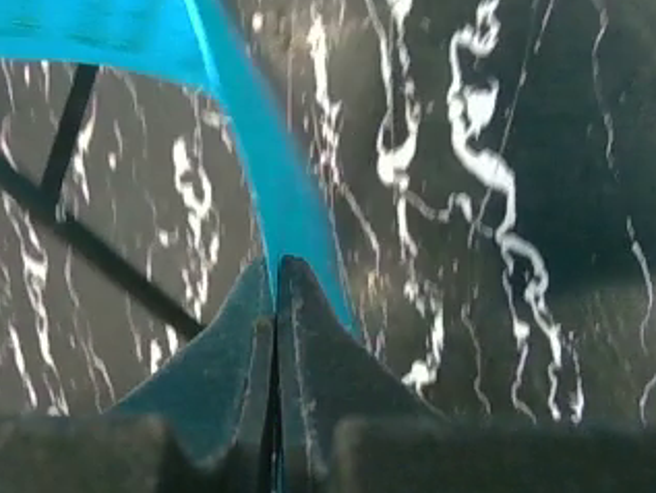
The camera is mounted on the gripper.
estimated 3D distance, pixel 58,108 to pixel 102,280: 11.1 cm.
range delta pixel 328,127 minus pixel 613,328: 5.2 cm.
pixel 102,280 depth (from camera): 50.5 cm.
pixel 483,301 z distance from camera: 36.7 cm.
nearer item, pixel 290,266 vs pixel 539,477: Pixel 539,477.
